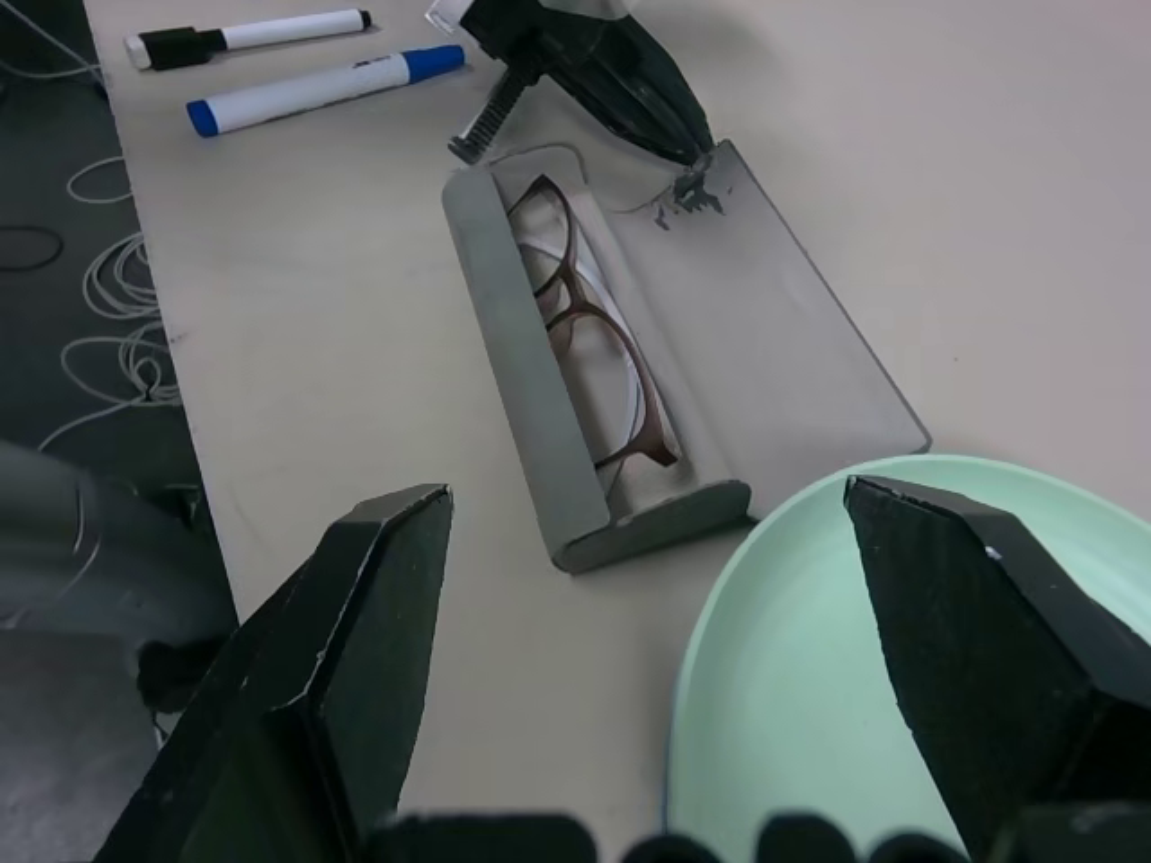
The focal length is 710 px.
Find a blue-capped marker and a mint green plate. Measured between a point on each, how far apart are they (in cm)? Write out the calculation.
Blue-capped marker: at (238, 108), depth ≈ 30.9 cm
Mint green plate: at (788, 723), depth ≈ 18.7 cm
Gap in the image plane ≈ 30.0 cm
Depth gap = 30.9 − 18.7 = 12.2 cm
Total distance = √(gap in the image plane² + depth gap²) = √(30.0² + 12.2²) = 32.4 cm
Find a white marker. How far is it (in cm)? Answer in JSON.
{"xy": [182, 45], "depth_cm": 33.2}
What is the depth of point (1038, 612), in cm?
6.6
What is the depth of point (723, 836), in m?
0.165
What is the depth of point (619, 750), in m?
0.187
